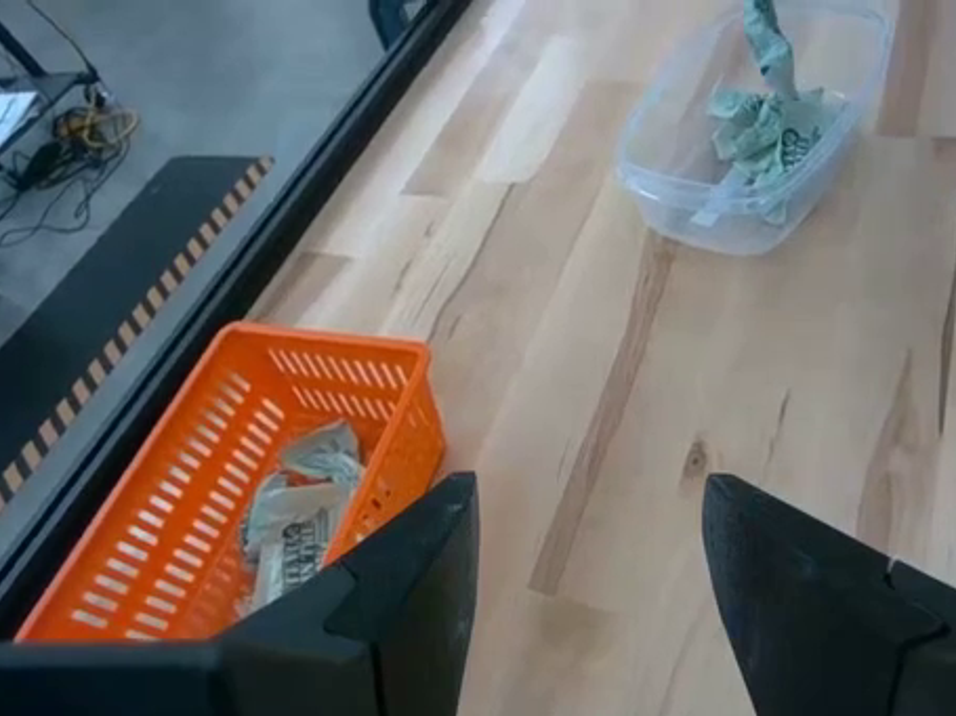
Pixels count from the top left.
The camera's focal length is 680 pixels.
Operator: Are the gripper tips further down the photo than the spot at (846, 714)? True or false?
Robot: false
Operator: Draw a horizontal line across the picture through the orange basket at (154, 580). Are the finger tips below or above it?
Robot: above
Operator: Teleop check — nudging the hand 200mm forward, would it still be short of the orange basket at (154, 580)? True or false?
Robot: false
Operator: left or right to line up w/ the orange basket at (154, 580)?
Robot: left
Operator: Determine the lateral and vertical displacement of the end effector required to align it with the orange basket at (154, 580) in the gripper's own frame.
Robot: left 167mm; down 116mm
